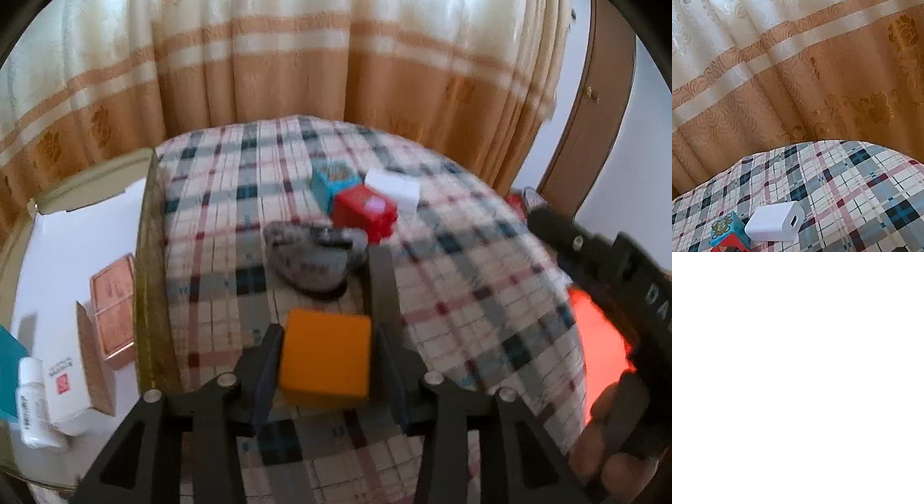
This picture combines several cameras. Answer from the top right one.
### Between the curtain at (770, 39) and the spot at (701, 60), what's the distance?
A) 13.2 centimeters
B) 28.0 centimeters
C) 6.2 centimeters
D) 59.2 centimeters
A

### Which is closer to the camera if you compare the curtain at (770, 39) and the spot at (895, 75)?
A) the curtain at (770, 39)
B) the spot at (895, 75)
A

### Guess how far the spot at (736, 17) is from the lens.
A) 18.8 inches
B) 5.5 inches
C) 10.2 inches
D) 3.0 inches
A

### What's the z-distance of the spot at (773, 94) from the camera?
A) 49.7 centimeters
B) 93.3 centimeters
A

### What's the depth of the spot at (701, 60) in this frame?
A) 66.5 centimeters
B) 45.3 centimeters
B

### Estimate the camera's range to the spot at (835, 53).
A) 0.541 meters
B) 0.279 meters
A

